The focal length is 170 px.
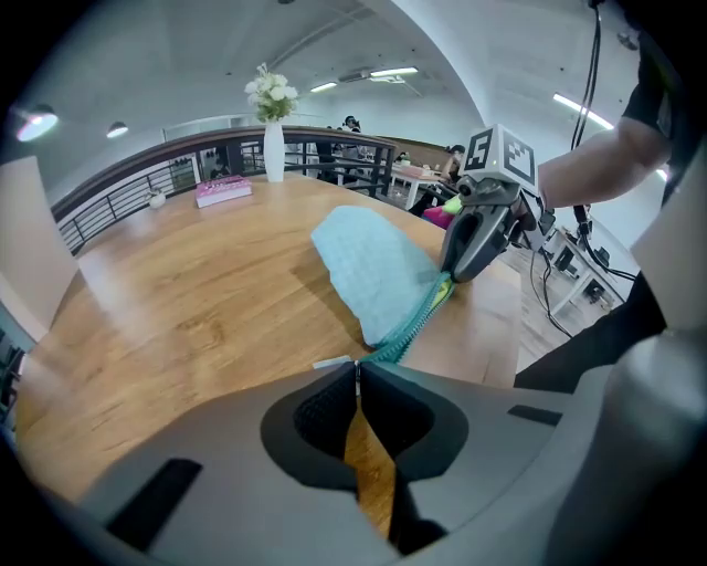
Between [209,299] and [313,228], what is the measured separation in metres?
0.196

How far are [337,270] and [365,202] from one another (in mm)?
341

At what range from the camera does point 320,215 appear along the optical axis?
0.332m

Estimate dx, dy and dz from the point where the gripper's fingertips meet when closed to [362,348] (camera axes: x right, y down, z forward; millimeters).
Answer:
(-2, 5, 29)

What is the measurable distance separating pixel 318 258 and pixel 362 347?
0.133m

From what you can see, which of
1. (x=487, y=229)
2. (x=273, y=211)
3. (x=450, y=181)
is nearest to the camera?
(x=487, y=229)

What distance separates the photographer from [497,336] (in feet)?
0.520

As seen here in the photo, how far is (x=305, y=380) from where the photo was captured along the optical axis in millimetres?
79

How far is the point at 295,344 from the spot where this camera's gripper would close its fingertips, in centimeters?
6.4

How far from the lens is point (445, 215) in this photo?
0.767m

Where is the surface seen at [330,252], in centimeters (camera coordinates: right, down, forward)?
(-2.7, -3.1, 17.5)

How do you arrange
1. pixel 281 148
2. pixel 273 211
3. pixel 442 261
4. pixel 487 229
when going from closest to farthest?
pixel 487 229 < pixel 442 261 < pixel 273 211 < pixel 281 148

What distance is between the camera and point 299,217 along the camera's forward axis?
0.313 meters

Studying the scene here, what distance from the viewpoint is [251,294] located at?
16.2 cm

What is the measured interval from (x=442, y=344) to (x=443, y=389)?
10.1 cm

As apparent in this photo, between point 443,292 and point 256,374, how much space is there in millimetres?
200

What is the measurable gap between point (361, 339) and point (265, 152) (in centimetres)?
67.1

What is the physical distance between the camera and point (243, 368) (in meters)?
0.110

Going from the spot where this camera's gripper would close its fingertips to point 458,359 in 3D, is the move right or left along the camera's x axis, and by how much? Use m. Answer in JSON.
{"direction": "right", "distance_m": 0.090}

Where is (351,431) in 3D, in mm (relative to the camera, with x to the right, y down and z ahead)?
(-3, 105, 93)

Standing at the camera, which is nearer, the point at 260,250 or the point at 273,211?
the point at 260,250

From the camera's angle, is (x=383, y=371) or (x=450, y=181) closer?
(x=383, y=371)

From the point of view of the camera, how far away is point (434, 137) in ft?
11.053

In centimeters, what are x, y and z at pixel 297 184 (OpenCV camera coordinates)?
(-20.7, -34.8, 53.0)

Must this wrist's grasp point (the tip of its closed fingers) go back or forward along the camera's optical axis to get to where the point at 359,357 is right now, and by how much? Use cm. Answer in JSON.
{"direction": "forward", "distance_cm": 2.3}

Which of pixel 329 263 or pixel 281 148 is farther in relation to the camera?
pixel 281 148

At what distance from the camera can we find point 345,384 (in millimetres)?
89
